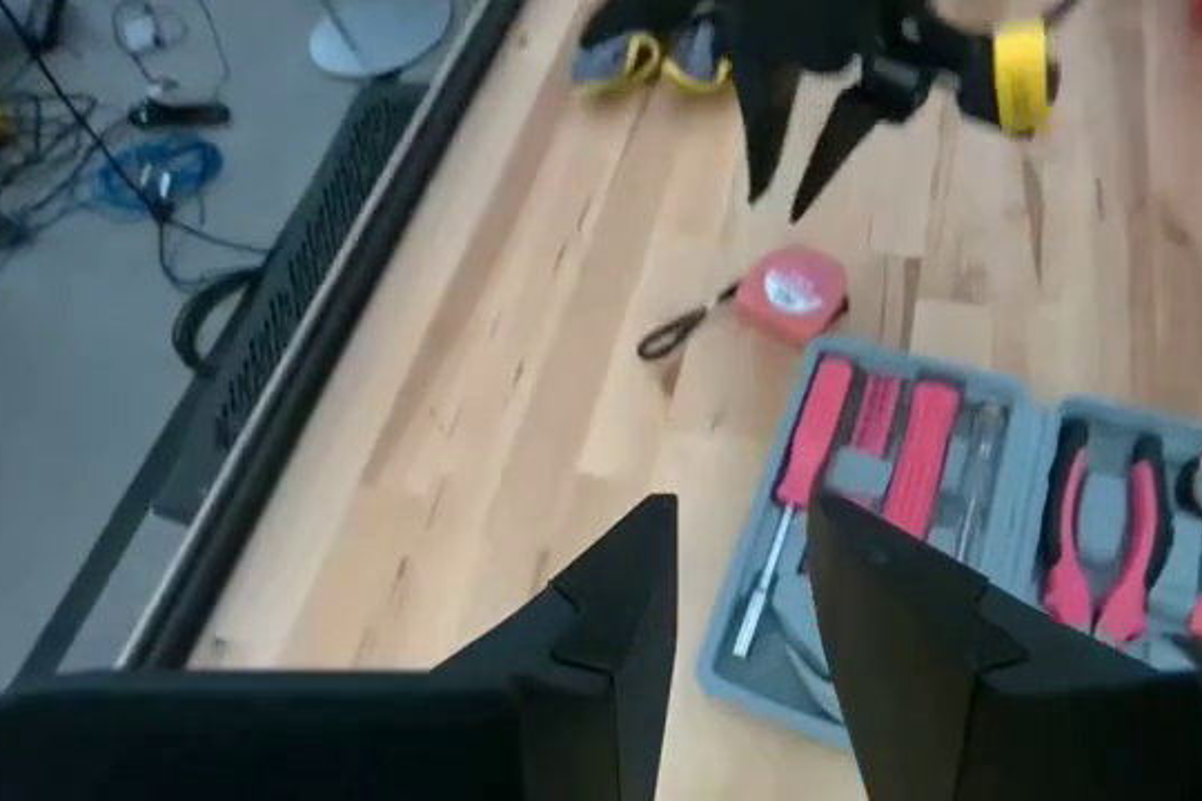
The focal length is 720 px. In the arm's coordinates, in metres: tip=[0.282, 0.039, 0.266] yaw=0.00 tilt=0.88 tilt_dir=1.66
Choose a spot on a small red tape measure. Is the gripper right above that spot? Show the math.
Small red tape measure: pixel (802, 292)
Spot straight below the gripper: (772, 733)
Gap right in the image: about 0.033 m
Gap up in the image: about 0.250 m
Image right, in the arm's axes = (cos(yaw), sin(yaw)) = (cos(0.00), sin(0.00)) = (1.000, 0.000)
Image up, in the arm's axes = (-sin(yaw), cos(yaw)) = (0.000, 1.000)
Move = gap right * image right + gap up * image up = 0.033 * (1.000, 0.000) + 0.250 * (0.000, 1.000) = (0.033, 0.250) m
New position = tip + move = (0.282, 0.039) + (0.033, 0.250) = (0.315, 0.289) m
Distance to move = sqrt(0.033^2 + 0.250^2) = 0.252 m
Lined up (within 0.02 m)? 0.252 >= 0.02, so no
